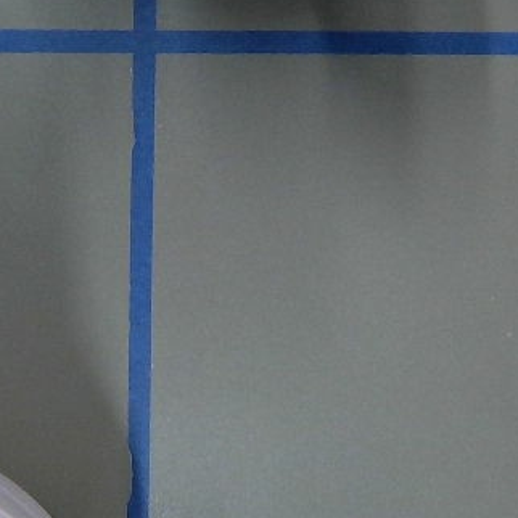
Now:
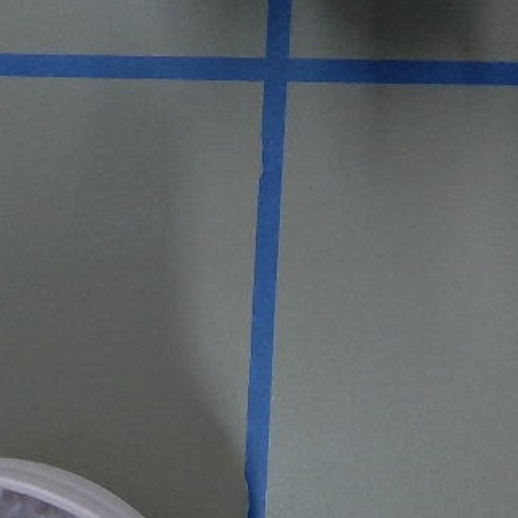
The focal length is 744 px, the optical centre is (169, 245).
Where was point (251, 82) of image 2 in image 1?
[121, 54]
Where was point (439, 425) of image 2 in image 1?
[313, 384]
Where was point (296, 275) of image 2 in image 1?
[171, 244]
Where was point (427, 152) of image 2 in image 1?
[291, 119]
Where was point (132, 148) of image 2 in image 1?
[4, 123]
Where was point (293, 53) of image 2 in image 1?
[160, 25]
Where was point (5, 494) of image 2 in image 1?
out of view
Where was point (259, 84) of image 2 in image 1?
[129, 56]
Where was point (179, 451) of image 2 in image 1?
[62, 424]
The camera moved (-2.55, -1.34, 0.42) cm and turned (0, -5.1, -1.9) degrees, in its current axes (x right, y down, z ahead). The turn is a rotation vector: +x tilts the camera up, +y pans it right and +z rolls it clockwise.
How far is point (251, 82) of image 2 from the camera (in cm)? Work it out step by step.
Match in image 1: (121, 54)
Lens distortion: small
With the camera's turn undone = (121, 54) rotated by (0, 5.1, 1.9) degrees = (194, 54)
Parallax in x = 194 − 251 = -57 px
Pixels from centre = 194 − 169 = 25 px
Depth = (focal length × move right − pixels from centre × move ahead) / parallax = (744 × (-2.55) − 25 × 0.42) / (-57) = (-1897.2 − 10.5) / (-57) = -1907.7 / (-57) = 33.5 cm
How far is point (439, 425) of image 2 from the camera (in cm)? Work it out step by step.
Match in image 1: (313, 384)
Lens distortion: small
With the camera's turn undone = (313, 384) rotated by (0, 5.1, 1.9) degrees = (378, 393)
Parallax in x = 378 − 439 = -61 px
Pixels from centre = 378 − 169 = 209 px
Depth = (focal length × move right − pixels from centre × move ahead) / parallax = (744 × (-2.55) − 209 × 0.42) / (-61) = (-1897.2 − 87.78) / (-61) = -1984.98 / (-61) = 32.5 cm
